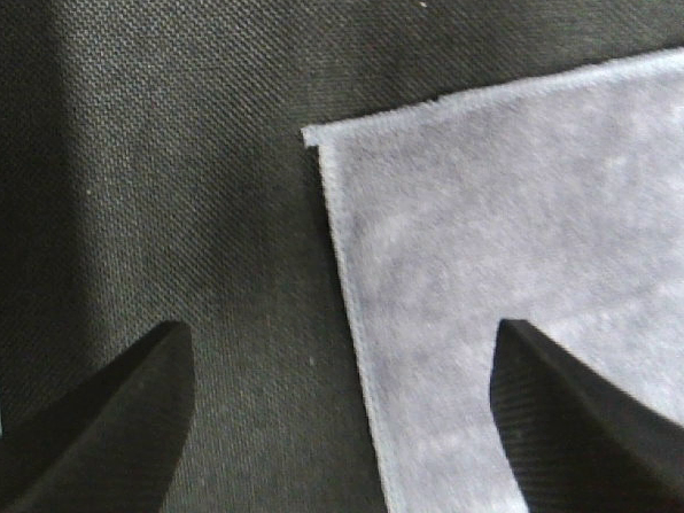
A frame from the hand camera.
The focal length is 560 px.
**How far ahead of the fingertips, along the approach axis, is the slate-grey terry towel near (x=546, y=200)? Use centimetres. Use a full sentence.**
Projected onto the approach axis, the distance from the fingertips to the slate-grey terry towel near (x=546, y=200) comes to 6.8cm.

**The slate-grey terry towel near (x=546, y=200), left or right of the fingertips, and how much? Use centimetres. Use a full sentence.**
With respect to the gripper tips, the lateral displacement of the slate-grey terry towel near (x=546, y=200) is 6.6cm to the right.

